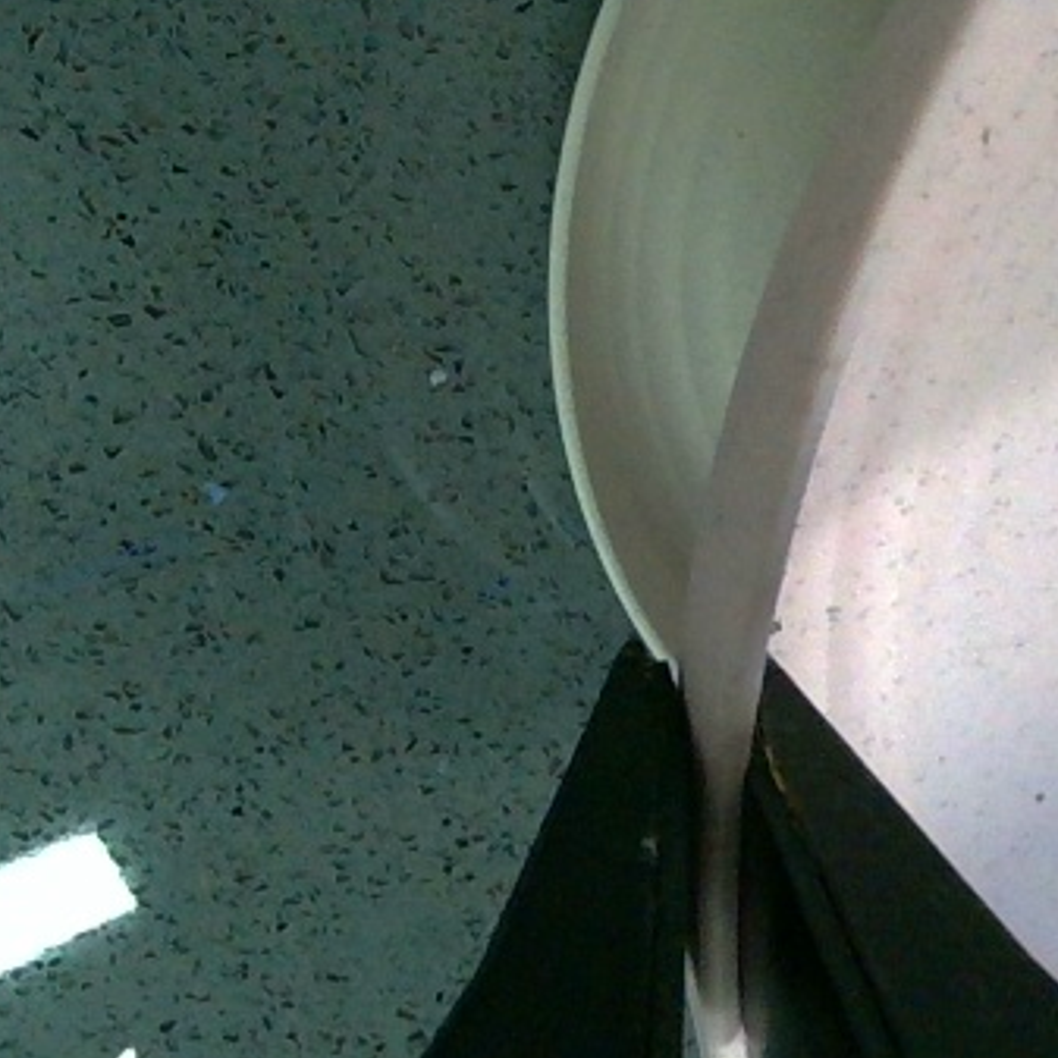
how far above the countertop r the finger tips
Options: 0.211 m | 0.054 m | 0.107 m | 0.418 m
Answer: 0.107 m
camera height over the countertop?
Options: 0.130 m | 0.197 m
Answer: 0.197 m
